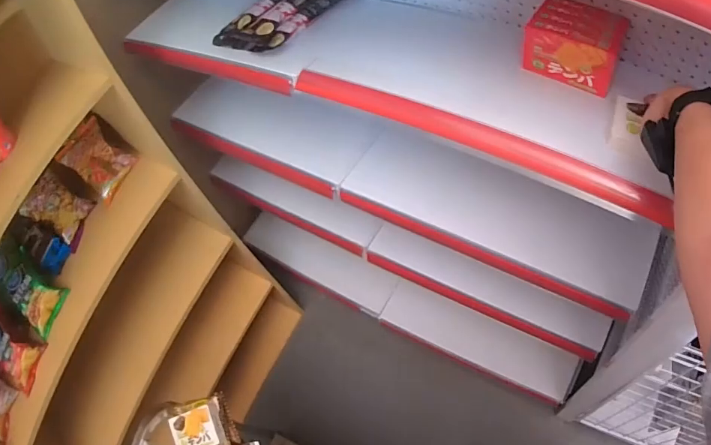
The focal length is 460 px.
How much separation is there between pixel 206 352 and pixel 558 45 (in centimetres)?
126.8

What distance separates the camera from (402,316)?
1566 mm

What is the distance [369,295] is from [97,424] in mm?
1010

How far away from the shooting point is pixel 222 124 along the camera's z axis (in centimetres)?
127.1

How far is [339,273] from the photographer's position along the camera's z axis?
1.644m

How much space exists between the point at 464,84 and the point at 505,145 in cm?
13.4

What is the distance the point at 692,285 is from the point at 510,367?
4.079 ft

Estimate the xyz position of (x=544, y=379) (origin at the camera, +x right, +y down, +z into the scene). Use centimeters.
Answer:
(60.3, 51.6, 135.5)

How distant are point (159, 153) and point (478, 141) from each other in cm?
77.2

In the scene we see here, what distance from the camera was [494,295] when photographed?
44.28 inches

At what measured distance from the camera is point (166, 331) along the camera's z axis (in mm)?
1149

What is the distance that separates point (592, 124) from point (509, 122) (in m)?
0.122

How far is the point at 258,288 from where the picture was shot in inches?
57.94

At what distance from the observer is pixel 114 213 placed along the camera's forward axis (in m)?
1.002

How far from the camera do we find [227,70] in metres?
0.870

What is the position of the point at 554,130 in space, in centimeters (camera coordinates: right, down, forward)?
(27.6, -13.5, 60.2)

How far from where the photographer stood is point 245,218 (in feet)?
5.743

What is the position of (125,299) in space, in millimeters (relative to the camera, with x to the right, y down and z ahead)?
(-601, 177, 1069)
